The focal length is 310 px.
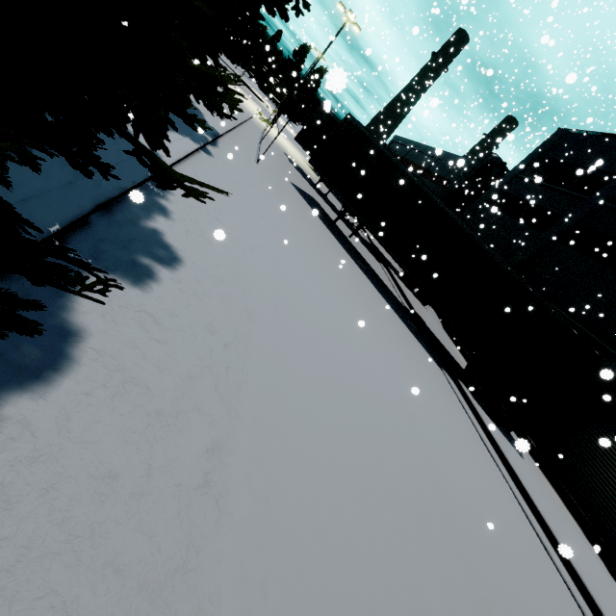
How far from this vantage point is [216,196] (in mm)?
6891

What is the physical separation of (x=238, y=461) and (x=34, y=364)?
185 cm

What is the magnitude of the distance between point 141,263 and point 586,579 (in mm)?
10906

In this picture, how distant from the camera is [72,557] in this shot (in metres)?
1.71

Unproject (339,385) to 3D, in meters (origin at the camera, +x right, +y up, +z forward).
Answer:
(0.55, -1.35, 5.38)

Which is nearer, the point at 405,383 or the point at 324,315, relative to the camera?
the point at 324,315

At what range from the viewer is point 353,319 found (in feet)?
27.6

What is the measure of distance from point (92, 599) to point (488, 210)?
96.6ft

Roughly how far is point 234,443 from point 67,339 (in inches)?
68.1

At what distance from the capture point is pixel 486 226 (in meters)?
23.9

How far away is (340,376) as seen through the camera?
18.4 feet

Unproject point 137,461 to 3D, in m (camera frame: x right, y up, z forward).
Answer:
(-1.25, -1.13, 2.26)

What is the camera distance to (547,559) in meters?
6.80

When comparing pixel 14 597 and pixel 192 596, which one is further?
pixel 192 596

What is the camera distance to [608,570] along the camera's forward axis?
10477 mm

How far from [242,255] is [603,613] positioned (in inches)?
404

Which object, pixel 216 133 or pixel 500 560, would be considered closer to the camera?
pixel 500 560

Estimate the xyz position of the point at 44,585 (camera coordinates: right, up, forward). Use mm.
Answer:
(-1344, -1417, 1572)

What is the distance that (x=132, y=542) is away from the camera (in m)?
1.93

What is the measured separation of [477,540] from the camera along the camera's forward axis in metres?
5.22

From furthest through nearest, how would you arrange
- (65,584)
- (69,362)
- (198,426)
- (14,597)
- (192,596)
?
1. (198,426)
2. (69,362)
3. (192,596)
4. (65,584)
5. (14,597)

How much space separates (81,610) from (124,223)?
3.75 metres

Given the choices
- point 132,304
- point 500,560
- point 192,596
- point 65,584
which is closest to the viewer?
point 65,584
